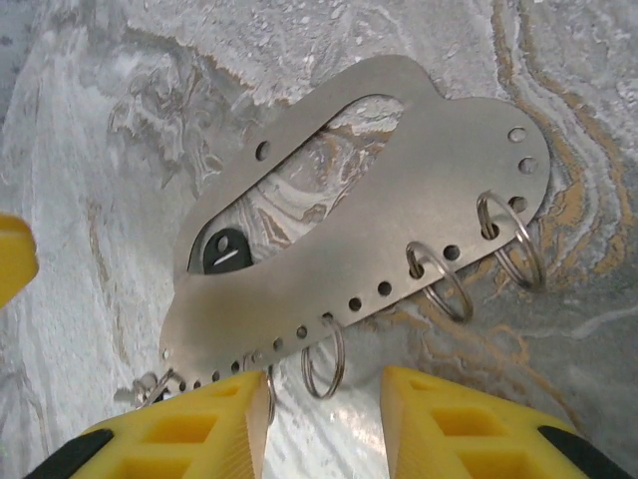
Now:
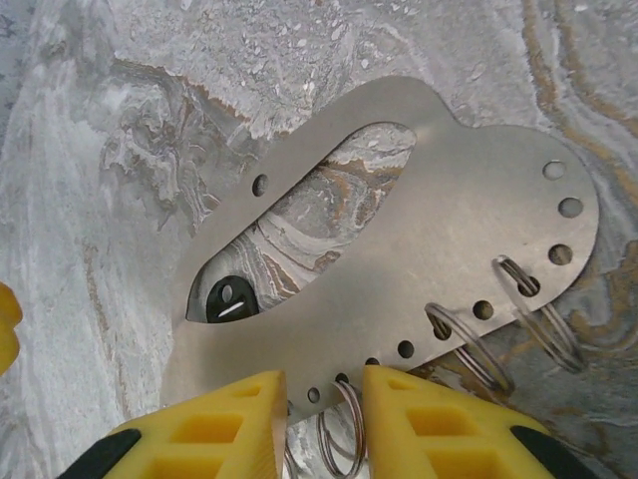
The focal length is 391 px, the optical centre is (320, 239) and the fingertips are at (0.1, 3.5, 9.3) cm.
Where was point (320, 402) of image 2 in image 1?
[307, 337]
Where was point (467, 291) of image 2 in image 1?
[439, 237]
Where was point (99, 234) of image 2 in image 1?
[103, 192]
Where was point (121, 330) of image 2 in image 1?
[120, 280]
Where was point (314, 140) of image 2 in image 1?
[315, 109]
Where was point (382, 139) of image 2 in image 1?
[369, 107]
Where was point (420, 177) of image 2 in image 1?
[405, 141]
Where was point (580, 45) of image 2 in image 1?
[535, 31]
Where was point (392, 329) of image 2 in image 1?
[373, 272]
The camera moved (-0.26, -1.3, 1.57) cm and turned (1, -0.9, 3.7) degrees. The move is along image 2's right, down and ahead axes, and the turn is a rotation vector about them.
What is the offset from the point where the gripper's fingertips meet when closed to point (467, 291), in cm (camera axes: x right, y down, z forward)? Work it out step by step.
Same point in image 1: (439, 237)
Lens distortion: small
Corrected for the turn = (439, 237) rotated by (-1, 0.9, -3.7) degrees = (446, 236)
Parallax in y = 236 − 291 = -55 px
Pixels from centre = 236 − 239 = -3 px
Depth = (focal length × move down − pixels from centre × move ahead) / parallax = (391 × (-1.3) − (-3) × 1.57) / (-55) = (-508.3 − (-4.71)) / (-55) = -503.59 / (-55) = 9.2 cm
Right of the camera = (x − centre x) × depth / focal length = (467 − 320) × 9.2 / 391 = 3.5 cm
Down from the camera = (y − centre y) × depth / focal length = (291 − 239) × 9.2 / 391 = 1.2 cm
From the fingertips = (right, down, depth) − fingertips = (3.5, 1.2, 9.2) − (0.1, 3.5, 9.3) = (3.4, -2.3, -0.1) cm
Between the fingers? no
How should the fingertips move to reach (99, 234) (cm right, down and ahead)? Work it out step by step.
Same point in image 1: (103, 192)
Lens distortion: small
Corrected for the turn = (103, 192) rotated by (-1, 0.9, -3.7) degrees = (109, 213)
Parallax in y = 213 − 234 = -21 px
Pixels from centre = 213 − 239 = -26 px
Depth = (focal length × move down − pixels from centre × move ahead) / parallax = (391 × (-1.3) − (-26) × 1.57) / (-21) = (-508.3 − (-40.82)) / (-21) = -467.48 / (-21) = 22.3 cm
Right of the camera ≈ -12.8 cm
Down from the camera ≈ -0.3 cm
From the fingertips = (right, down, depth) − fingertips = (-12.8, -0.3, 22.3) − (0.1, 3.5, 9.3) = (-12.9, -3.8, 13.0) cm
Between the fingers? no
